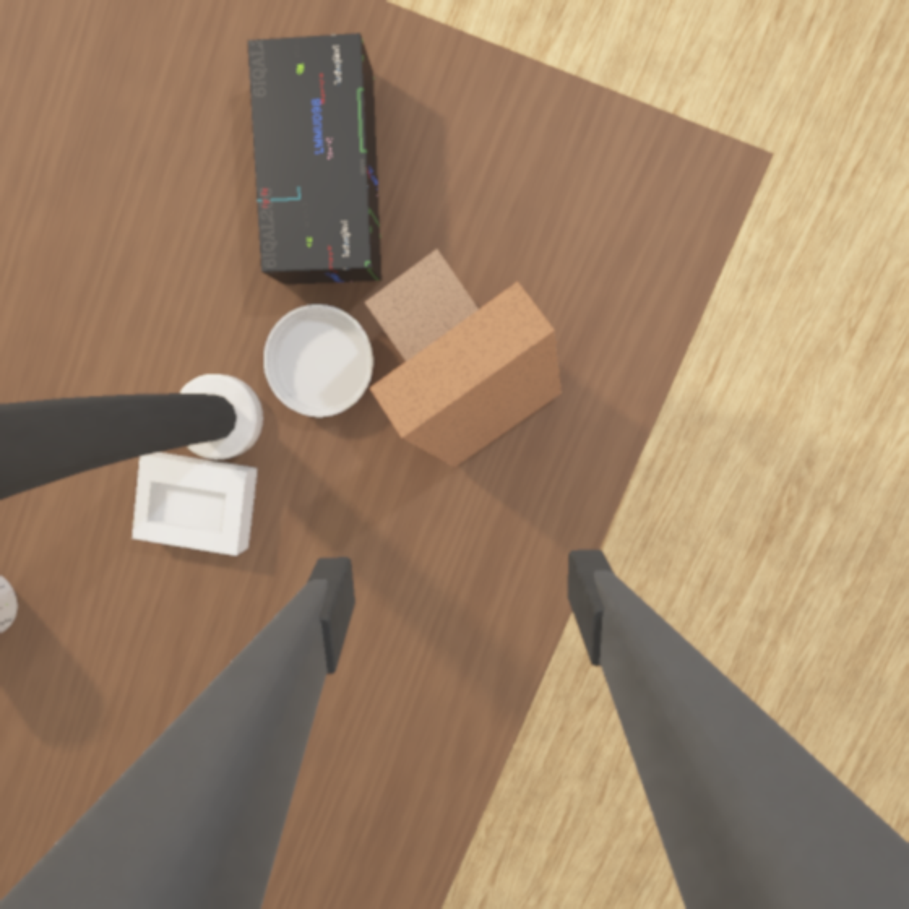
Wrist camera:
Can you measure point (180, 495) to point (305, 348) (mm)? 210 mm
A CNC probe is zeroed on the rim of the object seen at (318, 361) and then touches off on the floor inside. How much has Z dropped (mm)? 21 mm
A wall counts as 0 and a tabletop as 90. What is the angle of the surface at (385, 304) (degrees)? 90 degrees
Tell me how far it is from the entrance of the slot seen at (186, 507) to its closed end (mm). 12 mm
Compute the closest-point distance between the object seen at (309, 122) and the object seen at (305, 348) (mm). 27 mm
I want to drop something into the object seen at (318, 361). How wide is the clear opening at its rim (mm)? 110 mm
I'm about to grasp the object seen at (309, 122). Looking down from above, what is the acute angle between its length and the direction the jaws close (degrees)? 90 degrees
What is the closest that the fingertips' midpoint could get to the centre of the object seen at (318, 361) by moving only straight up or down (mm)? 190 mm
